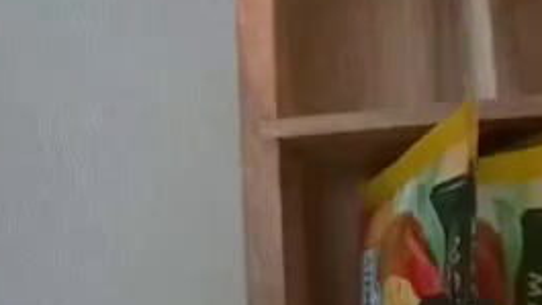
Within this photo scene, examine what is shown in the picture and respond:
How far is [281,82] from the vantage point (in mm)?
150

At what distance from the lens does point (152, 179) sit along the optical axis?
0.637ft

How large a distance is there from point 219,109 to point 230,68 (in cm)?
1.2

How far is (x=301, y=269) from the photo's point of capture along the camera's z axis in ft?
0.494

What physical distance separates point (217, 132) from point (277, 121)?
53 millimetres

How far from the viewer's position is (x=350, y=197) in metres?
0.168

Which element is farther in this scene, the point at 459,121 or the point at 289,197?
the point at 289,197

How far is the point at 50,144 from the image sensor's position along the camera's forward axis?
0.205 m

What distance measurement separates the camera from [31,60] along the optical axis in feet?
0.695

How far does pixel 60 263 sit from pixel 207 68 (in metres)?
0.068

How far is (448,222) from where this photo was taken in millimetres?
112

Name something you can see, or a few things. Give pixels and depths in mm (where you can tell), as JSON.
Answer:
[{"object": "yellow packet", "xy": [418, 260]}, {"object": "wooden tray", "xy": [291, 148], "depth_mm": 146}]

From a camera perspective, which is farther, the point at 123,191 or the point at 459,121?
the point at 123,191

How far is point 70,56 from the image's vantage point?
0.209 metres

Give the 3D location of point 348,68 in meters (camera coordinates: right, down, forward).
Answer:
(0.021, -0.022, 0.179)

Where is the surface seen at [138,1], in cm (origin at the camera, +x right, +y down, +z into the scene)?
(-3.7, -4.3, 20.7)

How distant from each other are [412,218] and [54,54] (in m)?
0.130

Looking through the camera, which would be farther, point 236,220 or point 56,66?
point 56,66
